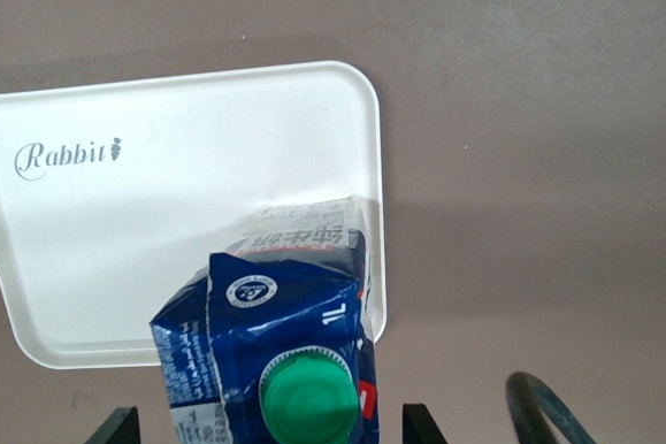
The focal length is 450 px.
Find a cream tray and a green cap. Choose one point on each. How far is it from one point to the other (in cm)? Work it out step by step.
Cream tray: at (160, 201), depth: about 33.5 cm
Green cap: at (308, 407), depth: about 13.6 cm
Difference in the image plane: about 13.7 cm
Depth difference = 33.5 - 13.6 = 19.9 cm
Total distance = sqrt(difference in the image plane^2 + depth difference^2) = sqrt(13.7^2 + 19.9^2) = 24.2 cm
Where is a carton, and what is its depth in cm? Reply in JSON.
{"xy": [263, 318], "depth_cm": 13.9}
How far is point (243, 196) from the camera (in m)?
0.328
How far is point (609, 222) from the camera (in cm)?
32.2
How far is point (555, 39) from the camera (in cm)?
29.2
